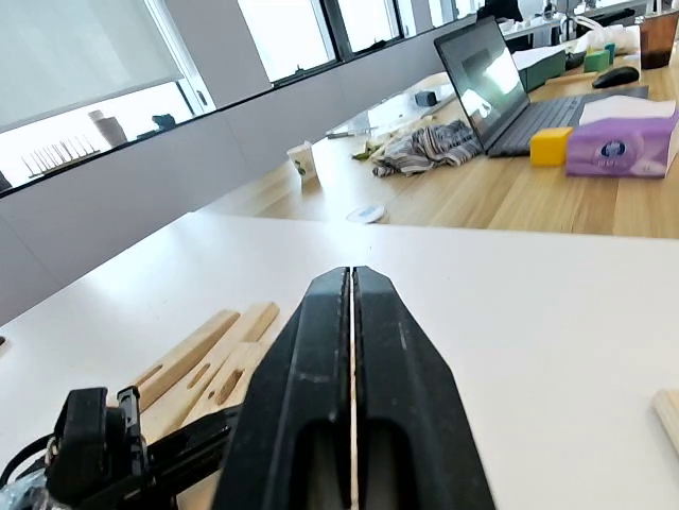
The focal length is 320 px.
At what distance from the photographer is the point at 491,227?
0.451 meters

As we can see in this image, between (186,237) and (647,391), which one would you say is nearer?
(647,391)

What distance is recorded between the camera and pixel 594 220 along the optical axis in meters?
0.392

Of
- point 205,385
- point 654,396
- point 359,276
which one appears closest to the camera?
point 359,276

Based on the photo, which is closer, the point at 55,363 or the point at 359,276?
the point at 359,276

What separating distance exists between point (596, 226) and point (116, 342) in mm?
674

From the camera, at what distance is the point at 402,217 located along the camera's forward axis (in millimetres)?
553

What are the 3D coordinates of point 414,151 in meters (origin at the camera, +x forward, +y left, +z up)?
(0.714, -0.151, 0.253)

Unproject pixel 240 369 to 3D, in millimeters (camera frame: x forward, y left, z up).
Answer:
(336, 110, -108)

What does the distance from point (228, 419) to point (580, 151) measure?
0.545 metres

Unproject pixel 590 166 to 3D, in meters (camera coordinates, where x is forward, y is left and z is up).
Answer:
(0.457, -0.346, 0.141)

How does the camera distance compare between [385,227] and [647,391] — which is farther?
[385,227]

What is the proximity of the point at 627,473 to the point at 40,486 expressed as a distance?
34.0cm

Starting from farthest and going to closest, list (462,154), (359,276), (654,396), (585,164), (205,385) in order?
(462,154) > (585,164) > (205,385) > (654,396) > (359,276)

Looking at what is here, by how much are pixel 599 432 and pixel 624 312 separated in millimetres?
116

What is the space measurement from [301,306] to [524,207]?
0.482 m

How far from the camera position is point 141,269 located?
72.3cm

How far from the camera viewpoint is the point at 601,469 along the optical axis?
0.188 m

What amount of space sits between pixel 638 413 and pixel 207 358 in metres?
0.389

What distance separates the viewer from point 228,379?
1.067 feet

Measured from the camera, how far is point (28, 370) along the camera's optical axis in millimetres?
504

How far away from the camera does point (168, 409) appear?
12.79 inches

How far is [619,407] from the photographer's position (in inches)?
8.31
